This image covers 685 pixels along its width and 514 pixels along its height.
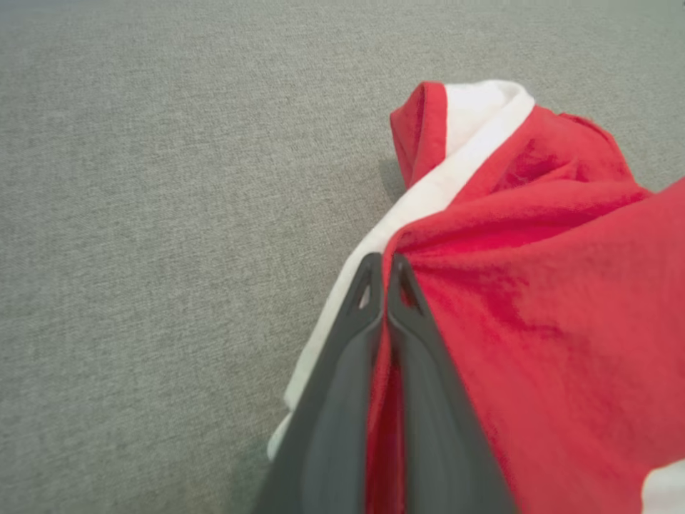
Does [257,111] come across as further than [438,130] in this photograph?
Yes

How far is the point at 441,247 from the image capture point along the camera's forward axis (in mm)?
112

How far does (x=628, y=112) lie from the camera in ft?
0.70

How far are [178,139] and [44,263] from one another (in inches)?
2.88

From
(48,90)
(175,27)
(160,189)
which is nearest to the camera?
(160,189)

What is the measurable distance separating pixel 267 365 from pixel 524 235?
10.0 centimetres

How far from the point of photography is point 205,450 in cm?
11.4

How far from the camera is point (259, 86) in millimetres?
187

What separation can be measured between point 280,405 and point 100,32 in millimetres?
231

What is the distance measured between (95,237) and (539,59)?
287 millimetres

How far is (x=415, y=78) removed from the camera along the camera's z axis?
203mm

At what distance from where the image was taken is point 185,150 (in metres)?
0.16

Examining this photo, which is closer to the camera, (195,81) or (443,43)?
(195,81)

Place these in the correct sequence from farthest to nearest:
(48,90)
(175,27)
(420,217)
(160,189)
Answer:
1. (175,27)
2. (48,90)
3. (160,189)
4. (420,217)

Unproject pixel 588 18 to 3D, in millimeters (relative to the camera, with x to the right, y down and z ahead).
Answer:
(225, -220, 285)

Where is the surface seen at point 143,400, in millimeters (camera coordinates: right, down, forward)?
(-64, 46, 118)

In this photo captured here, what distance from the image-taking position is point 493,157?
116 millimetres

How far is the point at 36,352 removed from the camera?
0.397 ft

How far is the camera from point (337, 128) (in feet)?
0.58

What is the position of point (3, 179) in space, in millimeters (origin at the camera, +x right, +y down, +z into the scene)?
(-140, -32, 148)

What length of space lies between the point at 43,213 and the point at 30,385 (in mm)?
66

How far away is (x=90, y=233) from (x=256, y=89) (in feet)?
0.35

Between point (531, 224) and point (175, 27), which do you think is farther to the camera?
point (175, 27)
